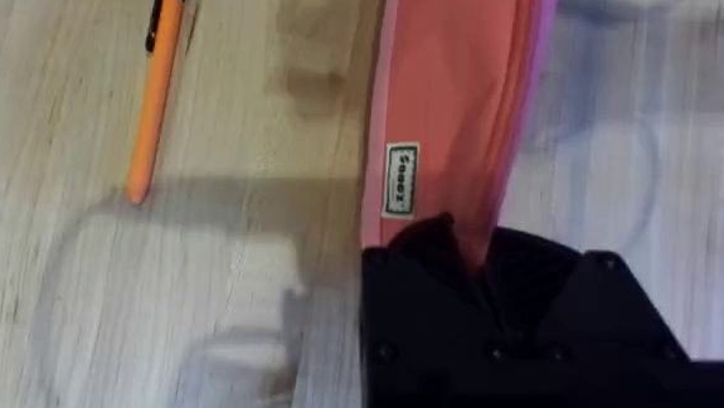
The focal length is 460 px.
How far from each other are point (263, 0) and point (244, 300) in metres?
0.171

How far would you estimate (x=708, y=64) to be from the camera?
315 millimetres

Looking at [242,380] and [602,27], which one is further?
[602,27]

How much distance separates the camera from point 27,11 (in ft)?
0.792

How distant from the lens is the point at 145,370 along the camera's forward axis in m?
0.236

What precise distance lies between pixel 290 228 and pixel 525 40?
0.151 meters

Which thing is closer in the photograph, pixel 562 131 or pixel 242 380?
pixel 242 380

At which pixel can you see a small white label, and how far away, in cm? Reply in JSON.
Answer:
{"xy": [402, 179], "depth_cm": 20.3}

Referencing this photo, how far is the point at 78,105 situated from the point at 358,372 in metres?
0.209

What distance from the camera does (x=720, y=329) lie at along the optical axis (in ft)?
0.973

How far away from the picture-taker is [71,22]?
245 millimetres

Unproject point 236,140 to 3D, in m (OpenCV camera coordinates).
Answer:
(-0.070, -0.036, 0.254)

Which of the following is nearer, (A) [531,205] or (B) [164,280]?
(B) [164,280]

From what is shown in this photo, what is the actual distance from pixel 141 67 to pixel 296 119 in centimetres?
8.8

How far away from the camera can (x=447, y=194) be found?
0.184 meters

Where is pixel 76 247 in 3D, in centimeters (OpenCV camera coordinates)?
(-14.9, 2.3, 23.6)

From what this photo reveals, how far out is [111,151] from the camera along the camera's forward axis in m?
0.243

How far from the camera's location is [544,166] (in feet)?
0.938
